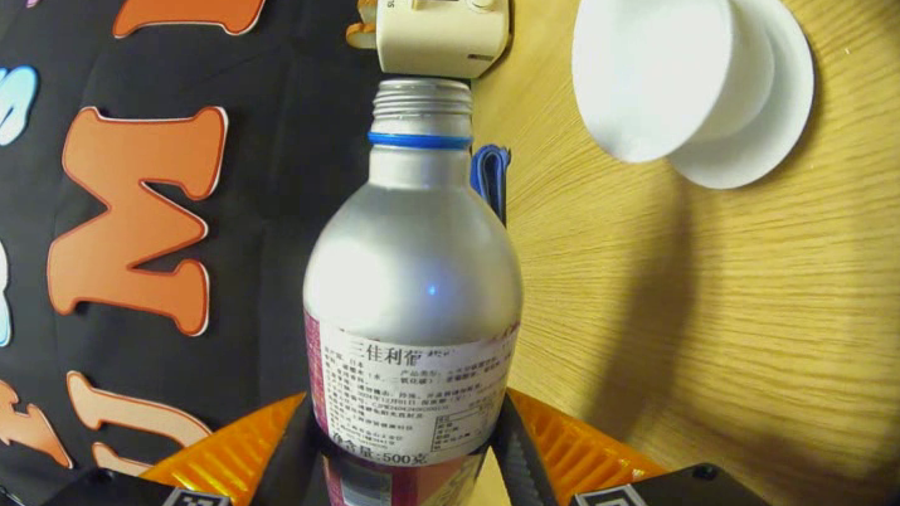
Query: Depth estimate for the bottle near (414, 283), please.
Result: 3.4 in
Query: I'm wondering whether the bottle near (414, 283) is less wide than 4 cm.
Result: Nope
